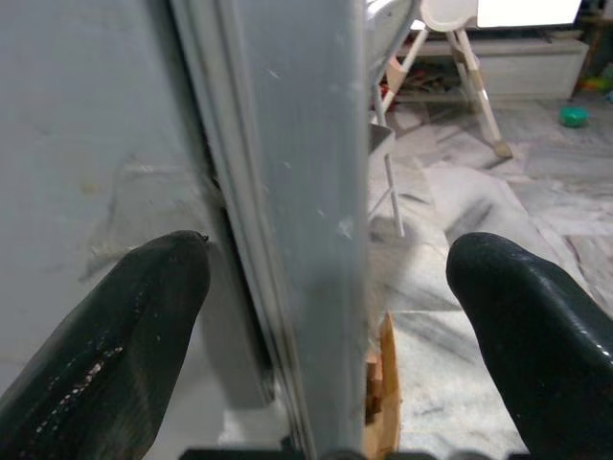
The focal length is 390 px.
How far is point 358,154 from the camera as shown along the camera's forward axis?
0.097 m

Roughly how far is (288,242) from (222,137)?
0.125ft

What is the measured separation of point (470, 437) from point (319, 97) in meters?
0.907

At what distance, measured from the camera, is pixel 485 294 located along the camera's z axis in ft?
0.281

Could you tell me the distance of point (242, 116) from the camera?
0.266 ft

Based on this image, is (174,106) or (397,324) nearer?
(174,106)

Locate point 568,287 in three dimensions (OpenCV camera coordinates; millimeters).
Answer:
(47, 11, 70)

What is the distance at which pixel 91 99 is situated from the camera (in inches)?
3.14

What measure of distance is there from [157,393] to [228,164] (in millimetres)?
49

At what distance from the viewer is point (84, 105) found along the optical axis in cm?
8.0

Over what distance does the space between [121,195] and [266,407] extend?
0.347 ft

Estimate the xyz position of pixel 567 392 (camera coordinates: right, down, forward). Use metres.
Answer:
(0.040, 0.025, 0.061)

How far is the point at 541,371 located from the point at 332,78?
0.225 ft

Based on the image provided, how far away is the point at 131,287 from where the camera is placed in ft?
0.231

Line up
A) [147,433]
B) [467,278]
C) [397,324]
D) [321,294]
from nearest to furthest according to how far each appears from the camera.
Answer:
[147,433] < [467,278] < [321,294] < [397,324]

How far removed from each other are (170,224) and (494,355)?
0.081m

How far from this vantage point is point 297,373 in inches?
5.52

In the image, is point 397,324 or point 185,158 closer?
point 185,158

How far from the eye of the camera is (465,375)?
89.5 cm

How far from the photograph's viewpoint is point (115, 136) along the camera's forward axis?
0.085m

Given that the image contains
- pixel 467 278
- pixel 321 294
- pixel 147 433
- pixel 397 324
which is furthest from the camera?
pixel 397 324

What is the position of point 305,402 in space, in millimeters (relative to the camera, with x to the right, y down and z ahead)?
(-2, 68, 154)

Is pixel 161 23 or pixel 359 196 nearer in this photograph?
pixel 161 23
